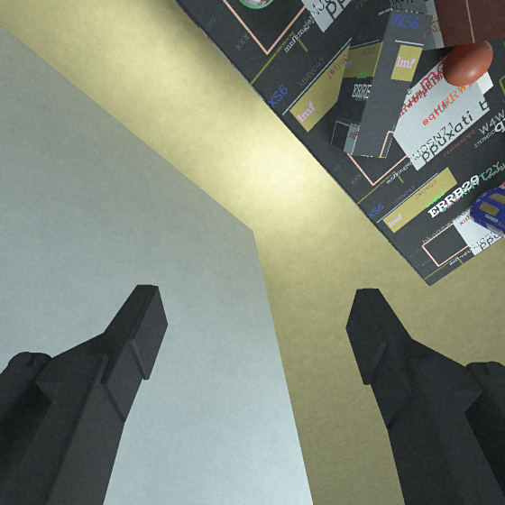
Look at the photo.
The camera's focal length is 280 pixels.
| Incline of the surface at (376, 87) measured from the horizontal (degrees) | 1 |
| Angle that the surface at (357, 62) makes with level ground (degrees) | 90 |
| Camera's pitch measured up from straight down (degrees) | 32 |
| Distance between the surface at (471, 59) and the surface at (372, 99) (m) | 0.114 |
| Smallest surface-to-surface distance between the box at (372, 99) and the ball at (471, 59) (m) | 0.061 |
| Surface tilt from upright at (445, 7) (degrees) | 0 |
